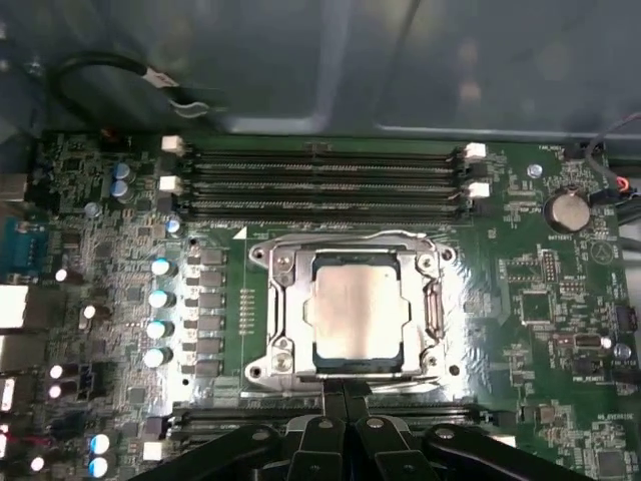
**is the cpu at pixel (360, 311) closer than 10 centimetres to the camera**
nope

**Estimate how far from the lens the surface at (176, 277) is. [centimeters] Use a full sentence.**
Along the camera's viewing axis, the surface at (176, 277) is 19.1 centimetres out.

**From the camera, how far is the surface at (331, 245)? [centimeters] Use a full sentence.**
The z-distance from the camera to the surface at (331, 245) is 19.5 centimetres.

